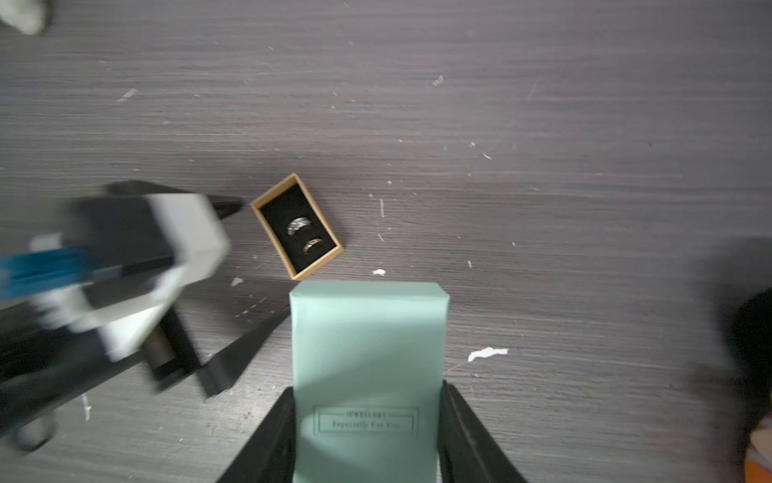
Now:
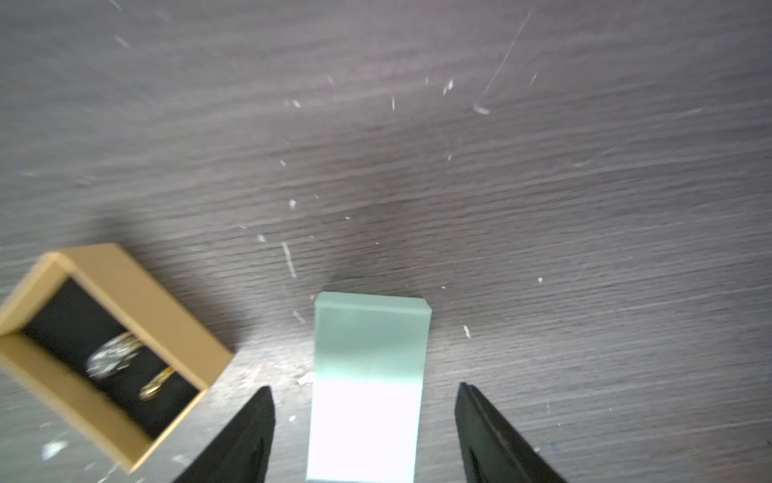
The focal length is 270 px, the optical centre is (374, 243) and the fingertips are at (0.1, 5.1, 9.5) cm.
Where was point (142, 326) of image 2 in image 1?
[319, 213]
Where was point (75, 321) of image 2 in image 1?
[285, 207]
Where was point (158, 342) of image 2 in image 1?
[324, 221]
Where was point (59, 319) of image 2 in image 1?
[276, 206]
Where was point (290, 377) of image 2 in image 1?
[368, 268]
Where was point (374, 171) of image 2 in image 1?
[431, 174]
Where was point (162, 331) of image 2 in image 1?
[324, 219]
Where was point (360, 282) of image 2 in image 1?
[415, 226]
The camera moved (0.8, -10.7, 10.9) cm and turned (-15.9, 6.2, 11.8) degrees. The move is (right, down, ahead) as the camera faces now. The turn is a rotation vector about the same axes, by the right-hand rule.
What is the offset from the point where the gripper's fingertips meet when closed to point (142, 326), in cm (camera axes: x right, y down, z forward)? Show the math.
In image 1: (319, 213)
Lens distortion: small
With the camera's turn undone = (319, 213) rotated by (15.9, -6.2, -11.8) degrees = (269, 148)
Shift in y = 148 - 326 = -178 px
Pixels from centre = 148 - 243 = -95 px
Depth = (focal length × move down - pixels from centre × move ahead) / shift = (270 × (-10.7) - (-95) × 10.9) / (-178) = (-2889 - (-1035.5)) / (-178) = -1853.5 / (-178) = 10.4 cm
Right of the camera ≈ -8.9 cm
Down from the camera ≈ 3.0 cm
From the fingertips = (right, down, depth) - fingertips = (-8.9, 3.0, 10.4) - (0.1, 5.1, 9.5) = (-9.0, -2.1, 0.9) cm
Would closing now pinch that exact spot? no
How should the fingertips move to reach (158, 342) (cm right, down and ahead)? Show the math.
In image 1: (324, 221)
Lens distortion: small
With the camera's turn undone = (324, 221) rotated by (15.9, -6.2, -11.8) degrees = (277, 156)
Shift in y = 156 - 342 = -186 px
Pixels from centre = 156 - 243 = -87 px
Depth = (focal length × move down - pixels from centre × move ahead) / shift = (270 × (-10.7) - (-87) × 10.9) / (-186) = (-2889 - (-948.3)) / (-186) = -1940.7 / (-186) = 10.4 cm
Right of the camera ≈ -8.3 cm
Down from the camera ≈ 3.6 cm
From the fingertips = (right, down, depth) - fingertips = (-8.3, 3.6, 10.4) - (0.1, 5.1, 9.5) = (-8.4, -1.5, 0.9) cm
Would closing now pinch that exact spot? no
